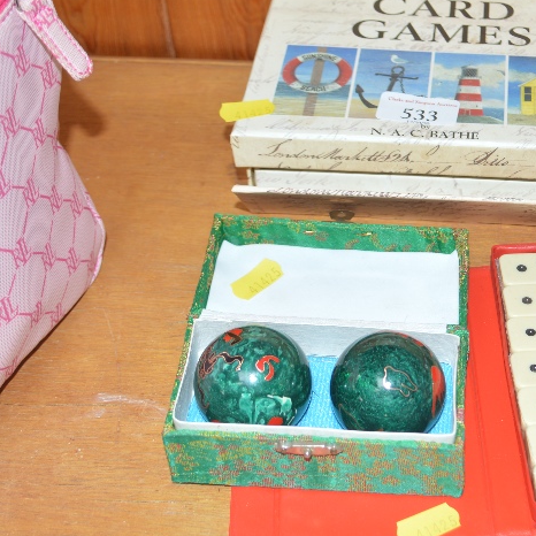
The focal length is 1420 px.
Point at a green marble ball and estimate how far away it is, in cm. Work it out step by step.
Position in the image: (388, 384)
Opposite edges: (330, 382), (444, 388)
Span in pixels = √((444 - 330)² + (388 - 382)²) = 114 px
Physical span ≈ 4.3 cm
Distance = focal length · physical span / span in pixels = 1420 · 4.3 / 114 = 53.6 cm
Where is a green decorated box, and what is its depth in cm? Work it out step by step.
Position in the image: (326, 326)
Opposite edges: (224, 484), (420, 227)
Span in pixels = √((420 - 224)² + (484 - 227)²) = 323 px
Physical span ≈ 13.3 cm
Distance = focal length · physical span / span in pixels = 1420 · 13.3 / 323 = 58.5 cm
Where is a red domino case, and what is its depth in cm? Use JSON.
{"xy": [487, 467], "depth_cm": 55.3}
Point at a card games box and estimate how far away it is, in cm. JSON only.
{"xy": [430, 108], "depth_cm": 61.1}
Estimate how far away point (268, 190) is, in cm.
61.7
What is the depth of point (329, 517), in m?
0.539
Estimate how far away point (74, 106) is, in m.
0.683
